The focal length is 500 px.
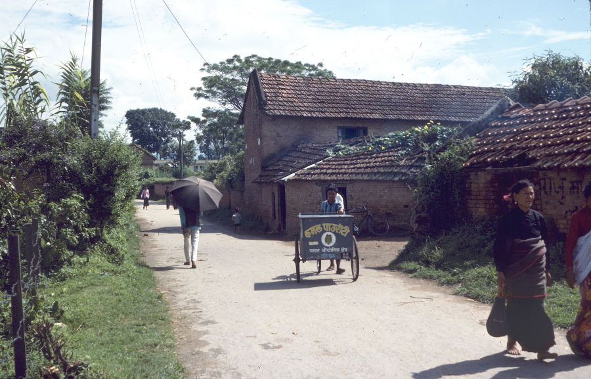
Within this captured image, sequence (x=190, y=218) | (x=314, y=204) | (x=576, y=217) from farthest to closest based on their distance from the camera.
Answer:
(x=314, y=204)
(x=190, y=218)
(x=576, y=217)

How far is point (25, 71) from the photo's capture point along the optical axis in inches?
307

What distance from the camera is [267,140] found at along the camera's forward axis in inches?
965

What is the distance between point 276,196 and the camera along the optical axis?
21875mm

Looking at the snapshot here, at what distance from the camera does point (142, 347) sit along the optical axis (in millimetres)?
5383

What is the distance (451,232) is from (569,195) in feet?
10.4

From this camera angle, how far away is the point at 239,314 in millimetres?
7023

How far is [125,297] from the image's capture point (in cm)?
764

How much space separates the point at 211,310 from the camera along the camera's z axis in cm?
735

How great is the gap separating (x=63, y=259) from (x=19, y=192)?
5.10 ft

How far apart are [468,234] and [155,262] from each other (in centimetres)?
753

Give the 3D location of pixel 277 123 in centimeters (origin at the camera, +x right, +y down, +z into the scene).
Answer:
(-89, -324, 2462)

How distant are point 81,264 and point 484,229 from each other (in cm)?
836

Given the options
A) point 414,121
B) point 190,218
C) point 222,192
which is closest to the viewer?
point 190,218

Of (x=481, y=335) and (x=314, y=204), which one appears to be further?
(x=314, y=204)

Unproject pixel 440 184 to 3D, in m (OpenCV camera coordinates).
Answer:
(3.59, -0.11, 12.39)

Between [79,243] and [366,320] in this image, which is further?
[79,243]

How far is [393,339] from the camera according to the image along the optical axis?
5691 millimetres

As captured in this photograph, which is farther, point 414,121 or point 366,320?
point 414,121

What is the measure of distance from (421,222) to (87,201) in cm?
780

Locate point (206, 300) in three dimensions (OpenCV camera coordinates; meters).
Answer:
(-1.43, 1.78, 8.03)

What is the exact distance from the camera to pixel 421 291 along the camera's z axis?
27.8 ft

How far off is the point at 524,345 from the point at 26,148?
9.56 meters
